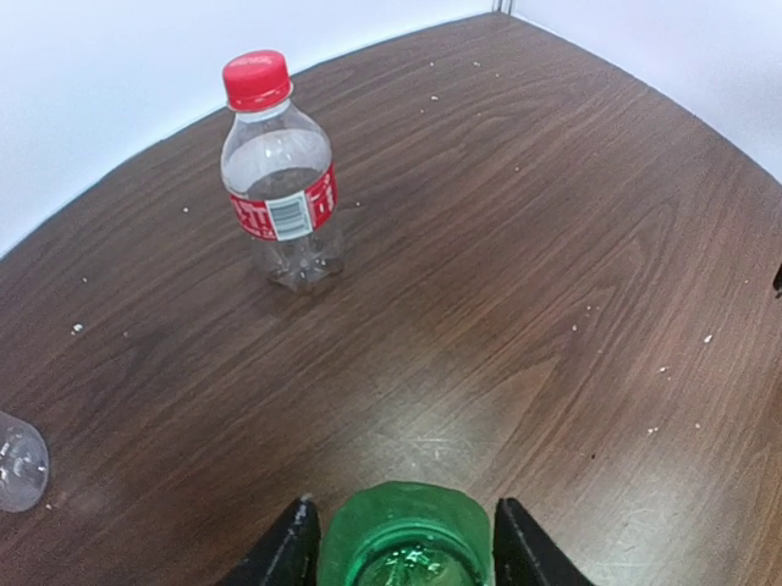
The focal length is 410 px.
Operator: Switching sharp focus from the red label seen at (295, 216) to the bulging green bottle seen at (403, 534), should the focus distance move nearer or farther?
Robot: Nearer.
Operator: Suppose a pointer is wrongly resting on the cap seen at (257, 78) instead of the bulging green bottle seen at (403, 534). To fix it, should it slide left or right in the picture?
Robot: Right.
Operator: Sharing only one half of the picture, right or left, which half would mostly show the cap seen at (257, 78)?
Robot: Left.
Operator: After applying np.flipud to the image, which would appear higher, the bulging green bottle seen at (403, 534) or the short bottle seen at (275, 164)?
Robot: The bulging green bottle.
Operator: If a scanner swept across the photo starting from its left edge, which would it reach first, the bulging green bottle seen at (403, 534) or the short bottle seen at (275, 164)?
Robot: The short bottle.
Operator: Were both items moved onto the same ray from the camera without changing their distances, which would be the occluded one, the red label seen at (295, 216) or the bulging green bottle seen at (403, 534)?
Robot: The red label.
